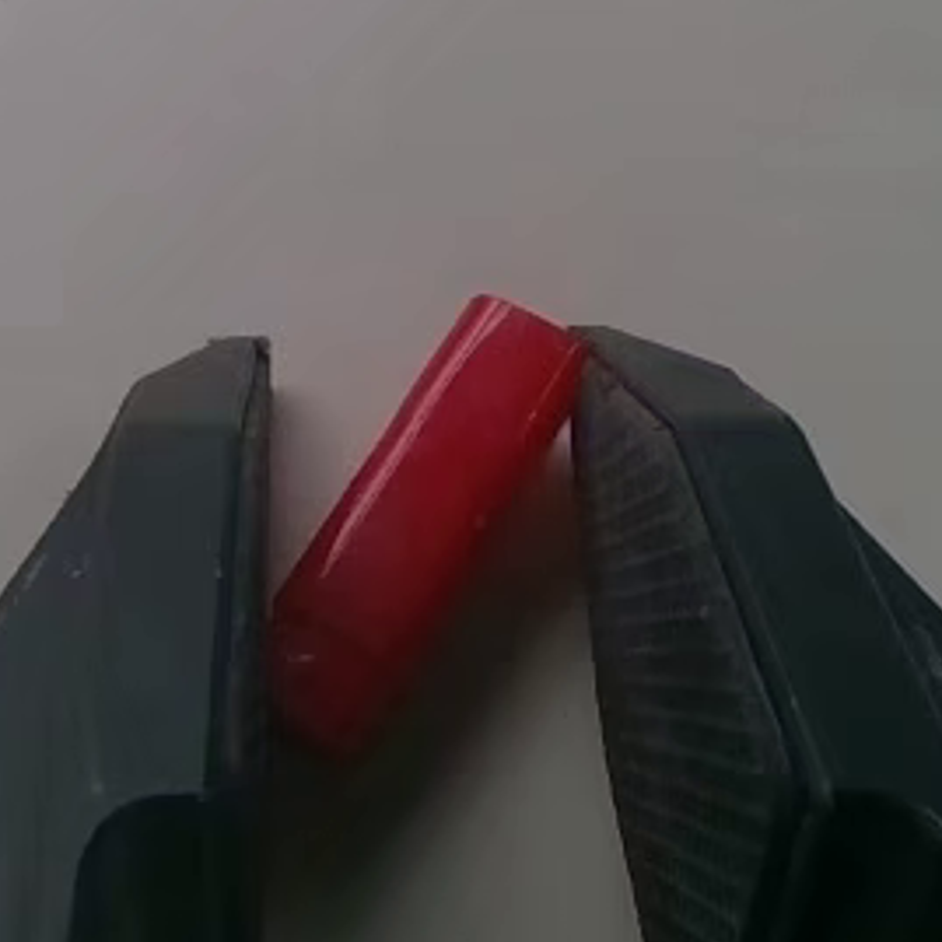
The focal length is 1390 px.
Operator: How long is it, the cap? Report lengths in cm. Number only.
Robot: 3.2
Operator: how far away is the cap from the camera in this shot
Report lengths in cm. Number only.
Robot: 8.9
